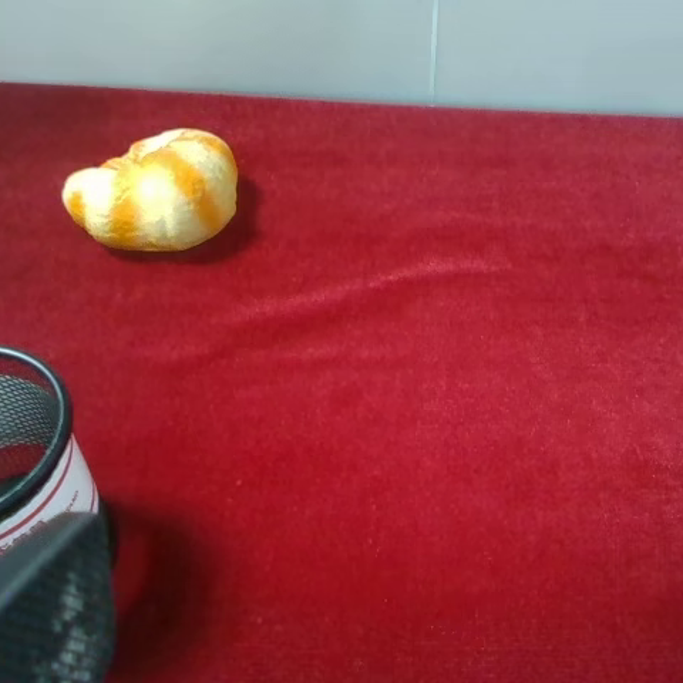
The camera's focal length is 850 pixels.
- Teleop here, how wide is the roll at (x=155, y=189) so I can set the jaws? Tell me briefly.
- My estimate is 103 mm.
